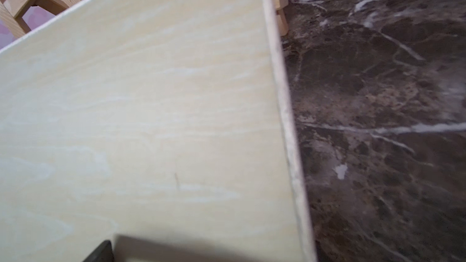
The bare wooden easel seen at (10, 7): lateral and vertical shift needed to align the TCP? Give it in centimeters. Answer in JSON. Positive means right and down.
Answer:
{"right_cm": -25.3, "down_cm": -7.9}
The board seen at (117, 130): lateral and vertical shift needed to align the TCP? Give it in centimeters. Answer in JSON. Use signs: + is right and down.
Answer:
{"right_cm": -3.9, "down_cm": -4.4}
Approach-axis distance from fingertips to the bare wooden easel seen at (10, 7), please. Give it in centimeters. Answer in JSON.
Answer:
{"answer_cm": 22.9}
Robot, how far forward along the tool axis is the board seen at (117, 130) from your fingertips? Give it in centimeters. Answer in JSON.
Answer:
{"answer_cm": 0.8}
